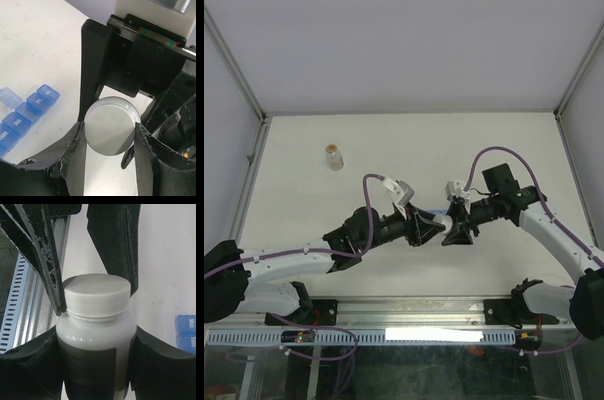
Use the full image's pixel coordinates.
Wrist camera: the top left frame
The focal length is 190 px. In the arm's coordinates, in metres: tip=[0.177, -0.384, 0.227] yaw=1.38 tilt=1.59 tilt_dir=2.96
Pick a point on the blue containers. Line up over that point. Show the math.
Blue containers: pixel (17, 123)
Where the gripper would land: (111, 126)
Gap right in the picture ≈ -0.091 m
Gap up in the picture ≈ 0.085 m
Picture right, in the arm's axes = (cos(yaw), sin(yaw)) = (cos(1.38), sin(1.38)) = (0.190, 0.982)
Picture up, in the arm's axes = (-sin(yaw), cos(yaw)) = (-0.982, 0.190)
Move = gap right × picture right + gap up × picture up = -0.091 × (0.190, 0.982) + 0.085 × (-0.982, 0.190) = (-0.101, -0.073) m
Target = tip + move = (0.177, -0.384) + (-0.101, -0.073) = (0.076, -0.457) m
Distance to move = √((-0.101)² + (-0.073)²) = 0.125 m
Lined up to begin with (within 0.02 m)? 0.125 ≥ 0.02, so no
